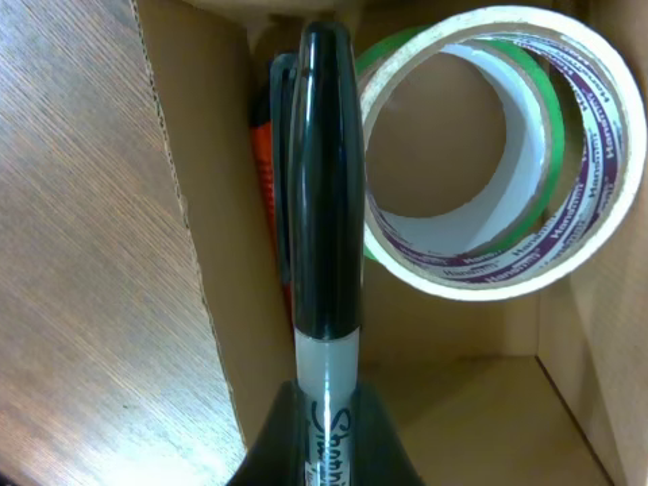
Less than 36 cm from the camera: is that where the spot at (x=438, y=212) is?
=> yes
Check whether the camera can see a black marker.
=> yes
